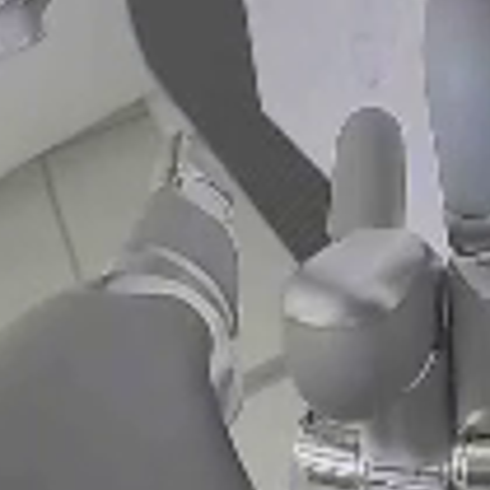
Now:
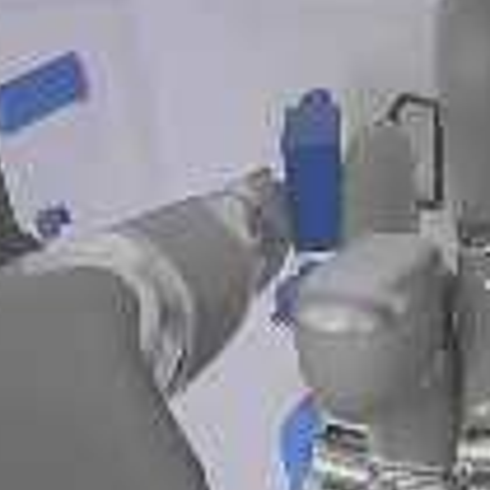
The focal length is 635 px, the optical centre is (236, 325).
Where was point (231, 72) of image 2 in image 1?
out of view
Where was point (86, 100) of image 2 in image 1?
out of view
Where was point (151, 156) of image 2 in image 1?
out of view
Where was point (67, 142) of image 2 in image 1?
out of view
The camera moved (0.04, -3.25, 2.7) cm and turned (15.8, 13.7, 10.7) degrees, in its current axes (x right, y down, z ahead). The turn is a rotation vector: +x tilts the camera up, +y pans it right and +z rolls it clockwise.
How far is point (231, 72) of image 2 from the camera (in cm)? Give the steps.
Match in image 1: out of view, so can't triangulate
Depth ≈ 18.5 cm
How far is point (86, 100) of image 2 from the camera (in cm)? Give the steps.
Match in image 1: out of view, so can't triangulate
Depth ≈ 23.6 cm
